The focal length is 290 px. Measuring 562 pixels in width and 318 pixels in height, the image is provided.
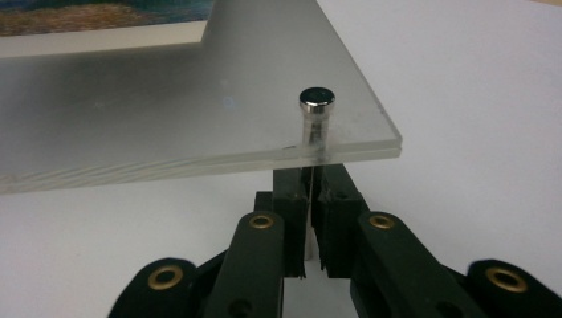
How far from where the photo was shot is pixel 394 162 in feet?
0.43

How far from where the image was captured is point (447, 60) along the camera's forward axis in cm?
17.9

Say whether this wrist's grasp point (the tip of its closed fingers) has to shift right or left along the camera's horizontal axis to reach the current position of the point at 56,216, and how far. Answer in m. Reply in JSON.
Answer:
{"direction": "left", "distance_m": 0.107}

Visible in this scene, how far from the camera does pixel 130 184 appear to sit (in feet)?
0.44

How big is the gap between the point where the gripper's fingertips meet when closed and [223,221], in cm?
3.9

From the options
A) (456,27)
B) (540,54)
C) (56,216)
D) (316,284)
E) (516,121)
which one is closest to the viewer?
(316,284)

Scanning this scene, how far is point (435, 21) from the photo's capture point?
0.20m

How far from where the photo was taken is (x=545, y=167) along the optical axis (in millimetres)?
129

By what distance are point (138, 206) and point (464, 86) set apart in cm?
18.3

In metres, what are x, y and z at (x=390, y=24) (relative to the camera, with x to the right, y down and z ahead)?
(0.079, -0.096, 0.206)

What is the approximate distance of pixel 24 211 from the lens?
0.13 meters

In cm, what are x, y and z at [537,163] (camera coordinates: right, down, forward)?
(11.8, 0.2, 13.1)

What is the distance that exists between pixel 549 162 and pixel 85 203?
8.33 inches

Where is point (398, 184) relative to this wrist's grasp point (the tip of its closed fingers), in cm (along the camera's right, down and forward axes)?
(4.3, 0.5, 1.5)

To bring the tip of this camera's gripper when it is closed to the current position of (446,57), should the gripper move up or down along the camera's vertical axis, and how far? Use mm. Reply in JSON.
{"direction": "up", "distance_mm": 70}

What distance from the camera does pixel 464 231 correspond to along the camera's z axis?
0.373ft

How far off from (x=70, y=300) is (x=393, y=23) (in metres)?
0.24

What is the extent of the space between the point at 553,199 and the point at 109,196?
19.2 centimetres

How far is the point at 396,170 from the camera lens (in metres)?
0.13

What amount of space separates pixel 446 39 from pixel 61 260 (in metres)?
0.24

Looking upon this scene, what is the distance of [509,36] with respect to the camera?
191 mm

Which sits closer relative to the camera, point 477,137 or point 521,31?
point 477,137

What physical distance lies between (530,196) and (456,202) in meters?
0.03

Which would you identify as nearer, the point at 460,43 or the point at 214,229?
the point at 214,229

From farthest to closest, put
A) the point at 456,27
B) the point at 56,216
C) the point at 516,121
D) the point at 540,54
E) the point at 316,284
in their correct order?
the point at 456,27
the point at 540,54
the point at 516,121
the point at 56,216
the point at 316,284

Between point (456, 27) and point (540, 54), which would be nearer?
point (540, 54)

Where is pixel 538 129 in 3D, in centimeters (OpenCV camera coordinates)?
(12.9, -1.5, 14.3)
